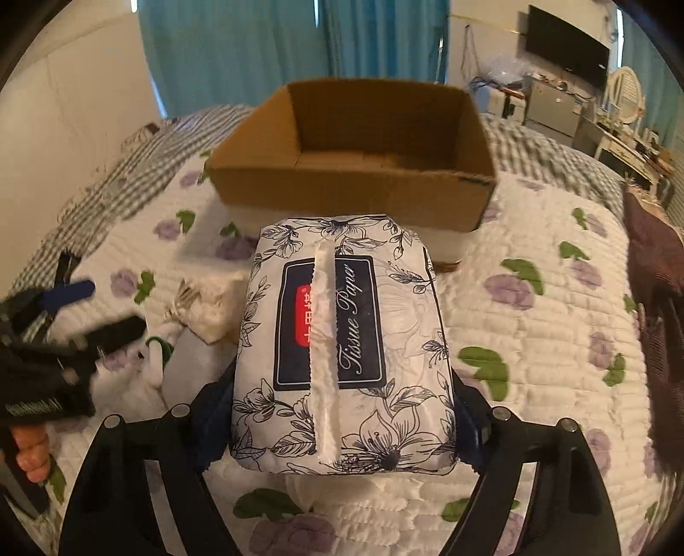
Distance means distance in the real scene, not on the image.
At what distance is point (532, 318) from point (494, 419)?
0.157m

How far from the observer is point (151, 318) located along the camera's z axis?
0.752 feet

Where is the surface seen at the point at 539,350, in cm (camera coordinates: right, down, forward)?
(15.5, 4.9, 16.0)

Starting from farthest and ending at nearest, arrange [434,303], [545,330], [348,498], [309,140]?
[309,140] > [545,330] > [348,498] > [434,303]

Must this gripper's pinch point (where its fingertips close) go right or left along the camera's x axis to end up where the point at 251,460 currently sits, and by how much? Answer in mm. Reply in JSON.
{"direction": "left", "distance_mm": 30}

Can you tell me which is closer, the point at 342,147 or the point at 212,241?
the point at 212,241

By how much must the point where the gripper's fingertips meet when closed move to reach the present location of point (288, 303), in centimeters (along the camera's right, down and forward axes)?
(-2.0, -3.1, -3.5)

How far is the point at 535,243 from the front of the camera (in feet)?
0.721

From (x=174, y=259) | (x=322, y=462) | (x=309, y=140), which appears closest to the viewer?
(x=322, y=462)

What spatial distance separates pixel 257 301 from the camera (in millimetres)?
99

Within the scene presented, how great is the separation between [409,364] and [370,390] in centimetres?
1.6

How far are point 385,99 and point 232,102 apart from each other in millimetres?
1054

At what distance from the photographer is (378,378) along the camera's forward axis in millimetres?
78

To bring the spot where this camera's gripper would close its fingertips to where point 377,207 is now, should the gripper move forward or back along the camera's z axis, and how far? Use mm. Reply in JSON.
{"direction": "forward", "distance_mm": 42}

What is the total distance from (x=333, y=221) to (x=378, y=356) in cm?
6.7

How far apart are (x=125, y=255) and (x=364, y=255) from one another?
33.4 cm

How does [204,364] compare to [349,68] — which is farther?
[349,68]

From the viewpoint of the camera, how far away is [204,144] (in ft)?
1.388

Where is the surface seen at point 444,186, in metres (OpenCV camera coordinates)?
(0.063, -0.062, 0.144)

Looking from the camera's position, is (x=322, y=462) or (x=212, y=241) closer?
(x=322, y=462)

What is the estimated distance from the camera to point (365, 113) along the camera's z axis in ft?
0.890

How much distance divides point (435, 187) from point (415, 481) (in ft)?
0.603

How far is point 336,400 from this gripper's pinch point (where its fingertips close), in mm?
55

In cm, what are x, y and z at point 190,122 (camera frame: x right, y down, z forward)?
(-43.6, -47.9, 56.2)

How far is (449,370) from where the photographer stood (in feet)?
0.275

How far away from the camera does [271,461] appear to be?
0.222 ft

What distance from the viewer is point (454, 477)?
122 mm
